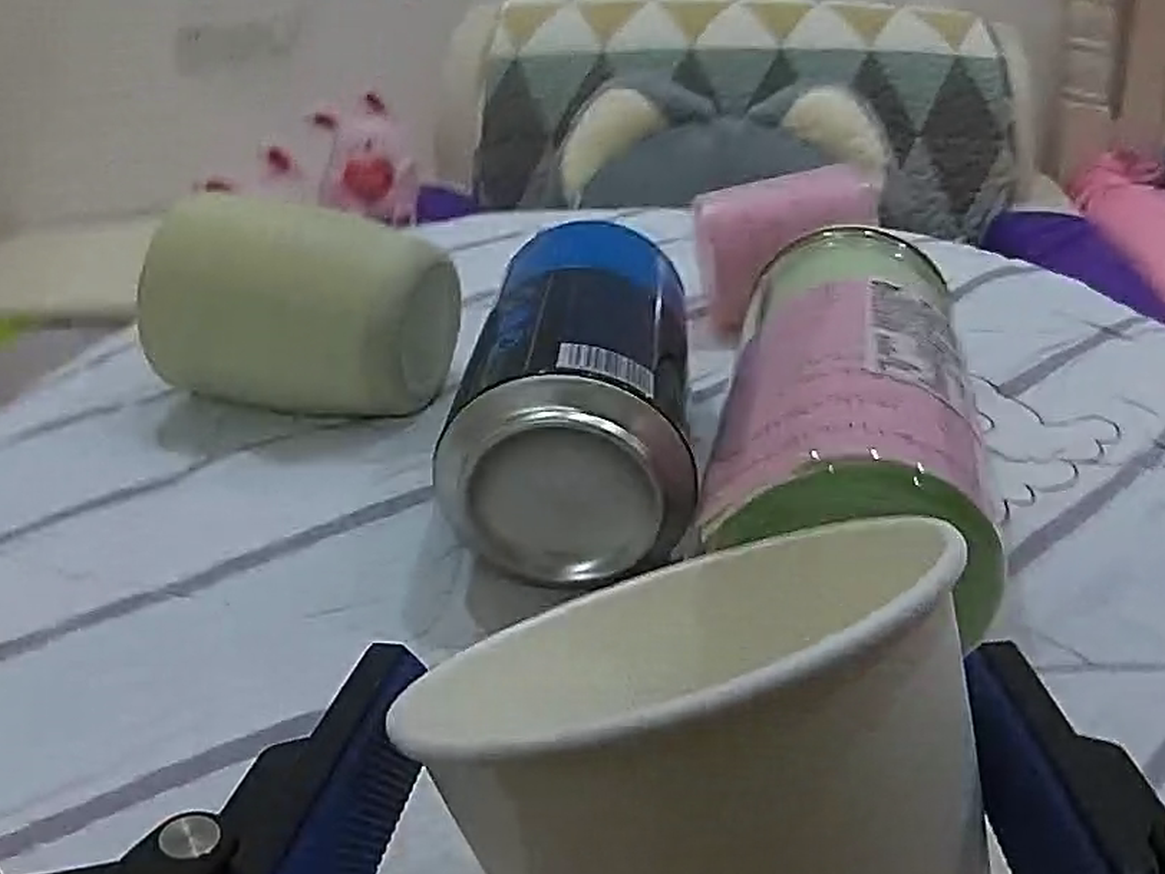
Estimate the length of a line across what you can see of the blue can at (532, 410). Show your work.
Physical size ≈ 5.7 cm
Endpoints: (446, 417), (686, 400)
Size in the image = √((686 − 446)² + (417 − 400)²) = 241 px
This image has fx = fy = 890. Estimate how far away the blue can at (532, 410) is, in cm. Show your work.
Depth = focal length × physical size ÷ size in the image = 890 × 5.7 ÷ 241 = 21.0 cm
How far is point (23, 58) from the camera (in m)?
1.22
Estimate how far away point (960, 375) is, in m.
0.21
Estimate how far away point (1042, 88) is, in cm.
111.6
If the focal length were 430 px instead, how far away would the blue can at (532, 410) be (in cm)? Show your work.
Depth = focal length × physical size ÷ size in the image = 430 × 5.7 ÷ 241 = 10.2 cm
